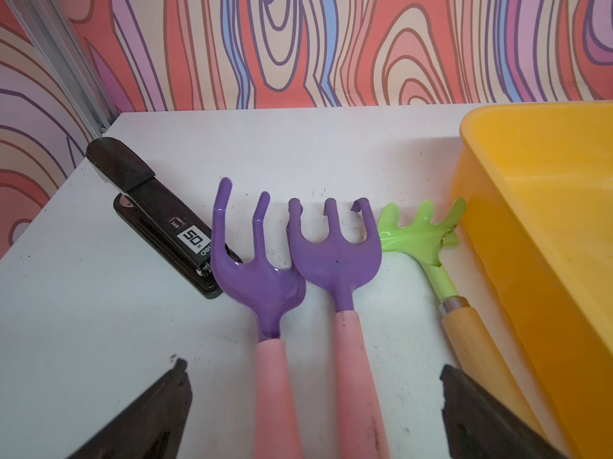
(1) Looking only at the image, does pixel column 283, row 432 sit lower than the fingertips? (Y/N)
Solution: Y.
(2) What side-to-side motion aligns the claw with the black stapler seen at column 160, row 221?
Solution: 10.6 cm to the left, roughly.
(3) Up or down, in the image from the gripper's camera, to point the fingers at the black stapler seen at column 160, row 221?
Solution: Shift up.
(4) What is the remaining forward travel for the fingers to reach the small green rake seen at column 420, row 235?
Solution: 13.5 cm.
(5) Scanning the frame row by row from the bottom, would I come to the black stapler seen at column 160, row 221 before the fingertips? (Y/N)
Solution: N.
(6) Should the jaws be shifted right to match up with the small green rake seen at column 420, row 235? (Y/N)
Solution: Y.
